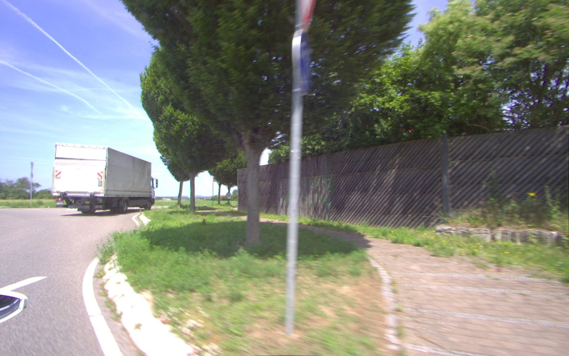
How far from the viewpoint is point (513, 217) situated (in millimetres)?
7279

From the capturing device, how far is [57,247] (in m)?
7.27

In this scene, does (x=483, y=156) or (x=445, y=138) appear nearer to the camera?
(x=483, y=156)

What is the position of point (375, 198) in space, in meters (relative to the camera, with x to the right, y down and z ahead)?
(3.45, 0.55, 11.10)

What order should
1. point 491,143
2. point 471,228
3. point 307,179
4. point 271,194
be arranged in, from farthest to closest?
1. point 271,194
2. point 307,179
3. point 491,143
4. point 471,228

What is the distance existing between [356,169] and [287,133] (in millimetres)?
6399

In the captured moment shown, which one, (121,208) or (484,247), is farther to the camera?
(121,208)

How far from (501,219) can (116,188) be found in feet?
58.3

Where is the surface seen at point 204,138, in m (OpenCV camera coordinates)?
(-3.59, -1.94, 13.00)

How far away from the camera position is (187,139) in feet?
41.7

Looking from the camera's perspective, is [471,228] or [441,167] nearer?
[471,228]

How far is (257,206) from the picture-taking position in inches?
242

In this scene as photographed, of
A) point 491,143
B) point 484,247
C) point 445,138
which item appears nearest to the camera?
point 484,247

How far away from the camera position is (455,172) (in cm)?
895

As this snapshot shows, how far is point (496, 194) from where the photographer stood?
26.3ft

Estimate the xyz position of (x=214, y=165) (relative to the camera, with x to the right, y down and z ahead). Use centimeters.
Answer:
(-348, -84, 1435)

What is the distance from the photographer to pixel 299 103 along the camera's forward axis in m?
2.89

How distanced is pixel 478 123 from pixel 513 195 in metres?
2.85

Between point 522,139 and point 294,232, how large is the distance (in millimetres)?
6844

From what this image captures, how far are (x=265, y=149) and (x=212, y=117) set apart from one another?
1.25 metres

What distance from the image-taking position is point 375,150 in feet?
36.6

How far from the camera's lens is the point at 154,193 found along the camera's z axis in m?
24.0

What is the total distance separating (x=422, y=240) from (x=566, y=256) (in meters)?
3.08
